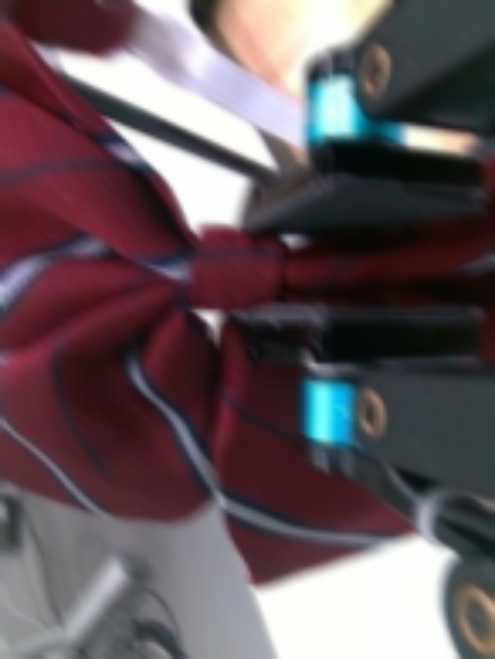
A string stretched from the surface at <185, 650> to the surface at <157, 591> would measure 0.15 m.
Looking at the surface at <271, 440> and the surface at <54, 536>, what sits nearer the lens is the surface at <271, 440>.
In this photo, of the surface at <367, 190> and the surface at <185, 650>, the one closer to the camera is the surface at <367, 190>.
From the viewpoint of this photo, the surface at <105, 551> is 1.51 m away.
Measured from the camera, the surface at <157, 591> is 1.35 m away.
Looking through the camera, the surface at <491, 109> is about 0.07 m away.
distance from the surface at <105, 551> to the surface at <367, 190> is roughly 1.62 m
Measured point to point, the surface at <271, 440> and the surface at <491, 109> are 0.07 m apart.
